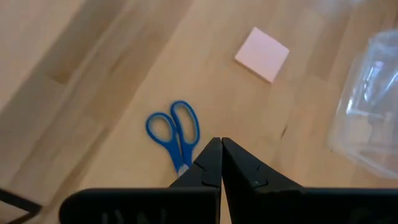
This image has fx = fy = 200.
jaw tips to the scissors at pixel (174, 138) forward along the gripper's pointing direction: 164 millimeters
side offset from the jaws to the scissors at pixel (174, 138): 49 millimeters left
